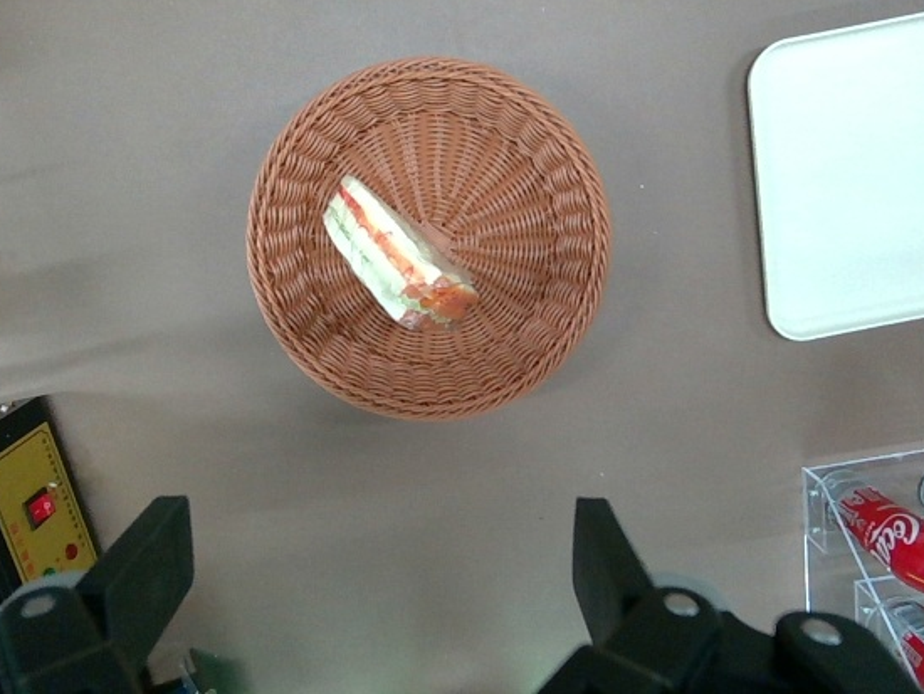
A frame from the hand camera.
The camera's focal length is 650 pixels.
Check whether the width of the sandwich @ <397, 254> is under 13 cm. Yes
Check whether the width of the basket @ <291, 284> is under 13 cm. No
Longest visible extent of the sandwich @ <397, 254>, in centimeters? 14.3 cm
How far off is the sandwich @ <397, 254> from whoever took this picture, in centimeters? 47.4 cm
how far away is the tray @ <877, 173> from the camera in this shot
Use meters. 0.570 m
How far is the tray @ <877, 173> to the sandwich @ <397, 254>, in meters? 0.435 m
